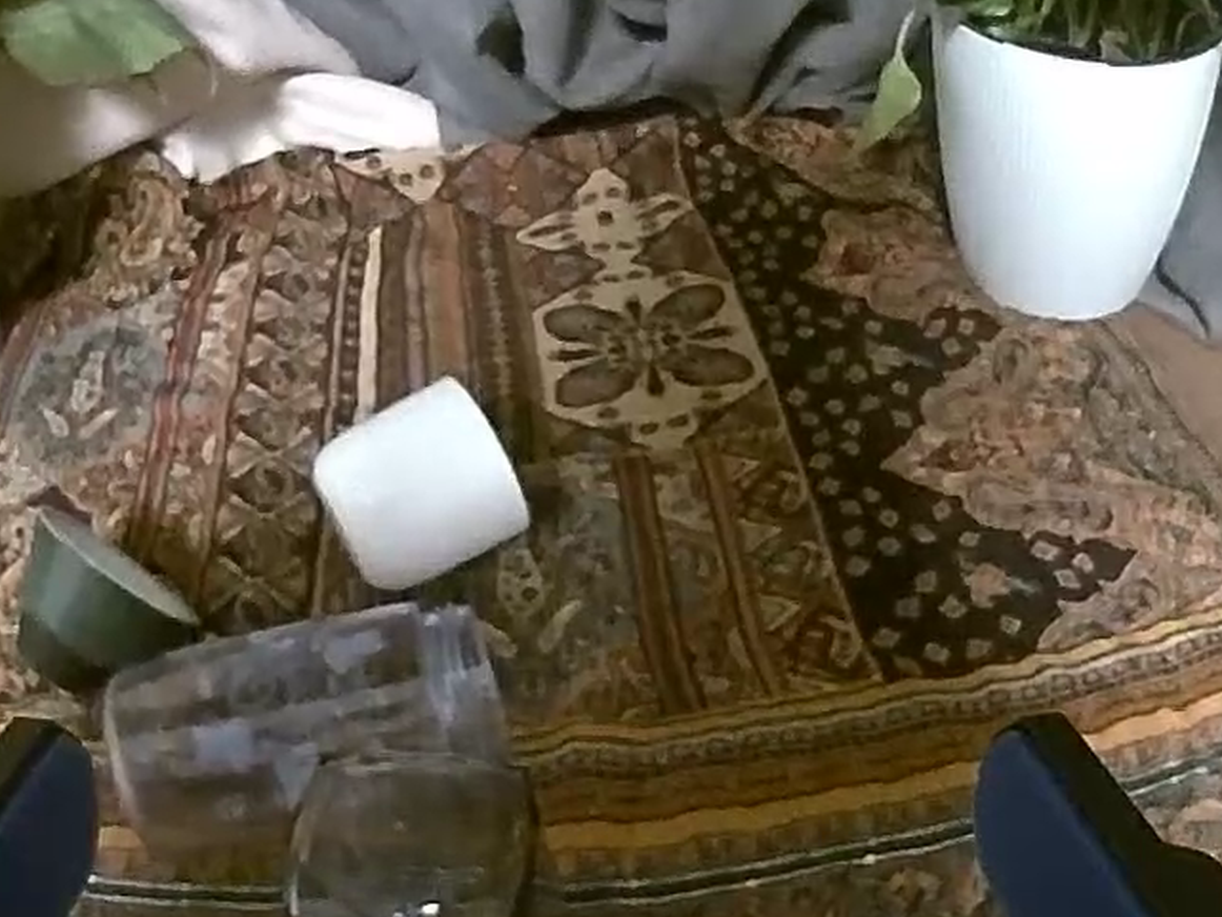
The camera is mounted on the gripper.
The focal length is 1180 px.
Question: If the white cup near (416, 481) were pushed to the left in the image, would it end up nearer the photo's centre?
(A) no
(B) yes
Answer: A

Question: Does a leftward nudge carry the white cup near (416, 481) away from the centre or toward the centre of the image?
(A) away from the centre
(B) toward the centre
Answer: A

